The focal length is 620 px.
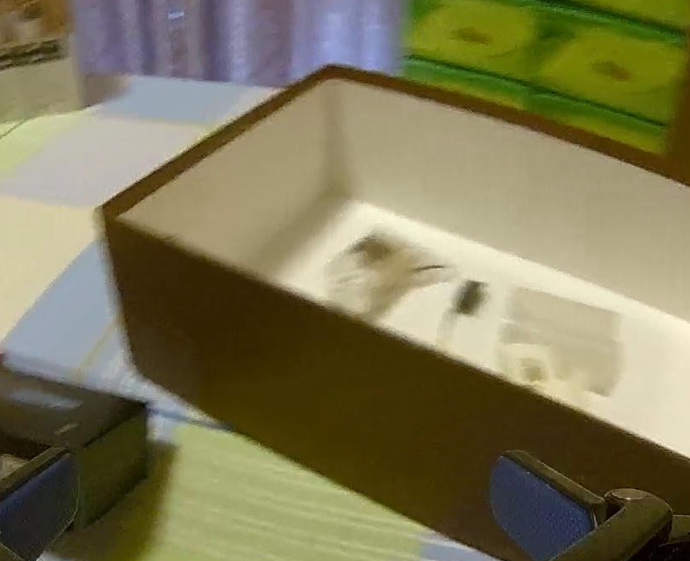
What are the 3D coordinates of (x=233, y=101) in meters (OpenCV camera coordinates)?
(-0.125, -0.207, 0.704)

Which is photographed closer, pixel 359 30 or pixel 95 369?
pixel 95 369

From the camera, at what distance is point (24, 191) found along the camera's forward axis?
0.549 metres

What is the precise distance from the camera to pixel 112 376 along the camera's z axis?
0.386m

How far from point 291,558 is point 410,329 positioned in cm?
18.2

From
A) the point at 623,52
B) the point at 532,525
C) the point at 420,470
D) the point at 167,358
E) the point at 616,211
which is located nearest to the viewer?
the point at 532,525

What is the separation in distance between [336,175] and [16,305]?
0.285 metres

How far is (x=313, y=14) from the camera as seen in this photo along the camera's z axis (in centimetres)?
151.0

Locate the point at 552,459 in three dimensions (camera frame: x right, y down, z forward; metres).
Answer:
(0.086, 0.072, 0.244)

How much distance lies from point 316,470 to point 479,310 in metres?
0.173

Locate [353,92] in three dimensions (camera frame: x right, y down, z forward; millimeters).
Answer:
(8, -149, 487)

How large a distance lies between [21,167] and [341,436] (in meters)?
0.469

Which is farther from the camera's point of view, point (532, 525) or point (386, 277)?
point (386, 277)

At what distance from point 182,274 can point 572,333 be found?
0.904 ft

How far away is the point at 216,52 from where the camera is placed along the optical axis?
1.552 m

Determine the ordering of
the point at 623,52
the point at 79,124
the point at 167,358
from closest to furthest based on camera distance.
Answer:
the point at 167,358 < the point at 623,52 < the point at 79,124

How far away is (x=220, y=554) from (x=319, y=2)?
1450 mm

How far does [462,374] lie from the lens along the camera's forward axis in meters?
0.245

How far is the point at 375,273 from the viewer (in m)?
0.432

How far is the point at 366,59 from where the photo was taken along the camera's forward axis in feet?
4.999

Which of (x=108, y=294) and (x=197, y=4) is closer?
(x=108, y=294)

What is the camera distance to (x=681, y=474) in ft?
0.694

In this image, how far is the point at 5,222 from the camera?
20.11 inches
